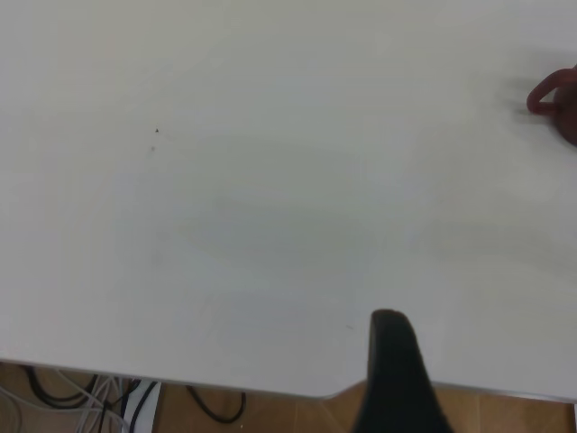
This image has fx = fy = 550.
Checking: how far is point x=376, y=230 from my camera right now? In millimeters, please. Looking through the camera, point x=376, y=230 is about 532 millimetres away.
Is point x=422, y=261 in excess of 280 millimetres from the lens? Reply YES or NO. YES.
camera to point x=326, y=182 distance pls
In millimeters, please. Along the camera's viewing axis, point x=326, y=182 is 552 millimetres out.
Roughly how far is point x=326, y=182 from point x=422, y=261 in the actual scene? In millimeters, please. The 3D distance between point x=326, y=182 and point x=422, y=261 comes to 121 millimetres.
